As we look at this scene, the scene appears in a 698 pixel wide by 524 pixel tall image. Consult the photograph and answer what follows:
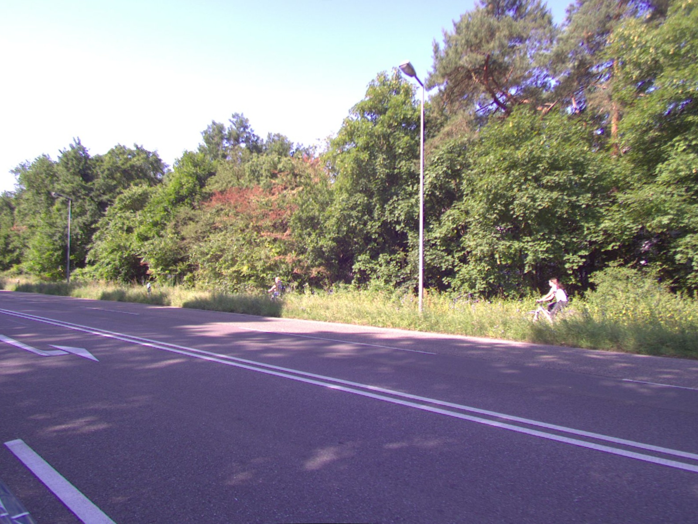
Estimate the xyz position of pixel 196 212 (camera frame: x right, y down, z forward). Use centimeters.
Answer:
(-1059, -338, 2983)

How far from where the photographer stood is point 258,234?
88.7 ft

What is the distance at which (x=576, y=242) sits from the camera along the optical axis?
16.7m

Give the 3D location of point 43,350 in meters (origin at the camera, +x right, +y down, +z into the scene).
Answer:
(-5.69, 1.61, 7.87)

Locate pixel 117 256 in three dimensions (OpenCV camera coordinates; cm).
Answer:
(-1757, -38, 3229)

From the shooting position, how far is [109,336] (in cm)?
955

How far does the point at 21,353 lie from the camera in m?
7.59

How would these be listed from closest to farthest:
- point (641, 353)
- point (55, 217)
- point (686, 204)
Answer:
point (641, 353)
point (686, 204)
point (55, 217)

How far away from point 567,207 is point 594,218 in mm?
1282

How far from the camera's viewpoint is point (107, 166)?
46127mm

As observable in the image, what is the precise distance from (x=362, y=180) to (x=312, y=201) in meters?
4.32

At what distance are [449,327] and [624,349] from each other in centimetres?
390

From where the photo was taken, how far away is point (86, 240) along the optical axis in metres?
45.5

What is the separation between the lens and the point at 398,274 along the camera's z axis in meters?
20.8

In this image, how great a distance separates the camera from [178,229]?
1254 inches

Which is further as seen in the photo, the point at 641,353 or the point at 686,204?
the point at 686,204

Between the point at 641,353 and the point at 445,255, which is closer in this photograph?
the point at 641,353

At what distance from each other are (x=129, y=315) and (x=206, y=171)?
20.4 meters

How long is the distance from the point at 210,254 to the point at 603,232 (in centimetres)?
2140

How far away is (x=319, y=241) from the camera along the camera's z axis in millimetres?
21800

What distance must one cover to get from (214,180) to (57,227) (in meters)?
22.3

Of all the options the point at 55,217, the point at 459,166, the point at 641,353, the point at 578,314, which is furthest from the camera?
the point at 55,217
